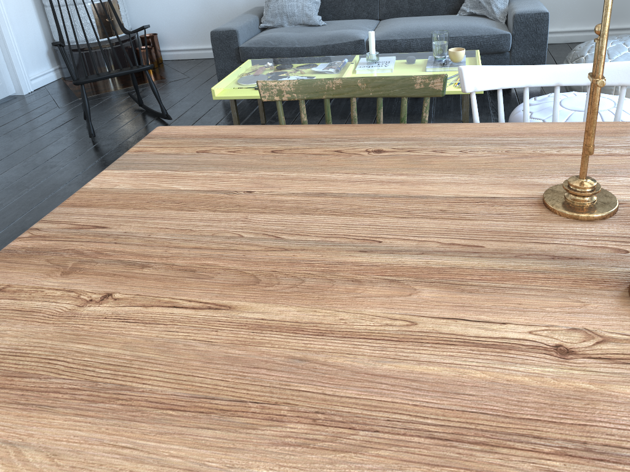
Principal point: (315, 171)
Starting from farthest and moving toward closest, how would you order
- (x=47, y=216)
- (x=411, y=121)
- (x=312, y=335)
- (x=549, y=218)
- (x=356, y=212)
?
(x=411, y=121), (x=47, y=216), (x=356, y=212), (x=549, y=218), (x=312, y=335)

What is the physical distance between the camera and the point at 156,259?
87 cm

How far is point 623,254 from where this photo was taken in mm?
768

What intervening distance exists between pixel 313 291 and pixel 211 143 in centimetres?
64

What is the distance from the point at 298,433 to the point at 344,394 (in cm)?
7

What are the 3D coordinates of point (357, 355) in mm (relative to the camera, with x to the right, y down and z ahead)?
(50, 218, 640)

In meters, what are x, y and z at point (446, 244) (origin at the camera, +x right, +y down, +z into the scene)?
(0.20, 0.11, 0.83)

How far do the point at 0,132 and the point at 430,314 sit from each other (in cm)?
401

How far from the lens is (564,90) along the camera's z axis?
352cm

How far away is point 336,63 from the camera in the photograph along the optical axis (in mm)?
11477

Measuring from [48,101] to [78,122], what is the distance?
0.84m

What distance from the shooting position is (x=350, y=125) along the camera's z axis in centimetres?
131

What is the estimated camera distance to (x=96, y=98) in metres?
4.46

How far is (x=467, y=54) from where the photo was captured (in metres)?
11.8

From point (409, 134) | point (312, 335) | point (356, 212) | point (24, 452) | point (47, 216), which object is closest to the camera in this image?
point (24, 452)

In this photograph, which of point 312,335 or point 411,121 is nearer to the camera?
point 312,335

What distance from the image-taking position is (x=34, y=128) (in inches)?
153

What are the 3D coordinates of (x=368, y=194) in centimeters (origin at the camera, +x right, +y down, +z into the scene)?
(10, 4, 100)

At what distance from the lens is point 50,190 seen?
114 inches

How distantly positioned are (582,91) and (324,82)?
231 cm

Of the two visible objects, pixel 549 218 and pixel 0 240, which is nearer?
pixel 549 218

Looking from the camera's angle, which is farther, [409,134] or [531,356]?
[409,134]

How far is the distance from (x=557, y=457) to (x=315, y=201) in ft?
1.92
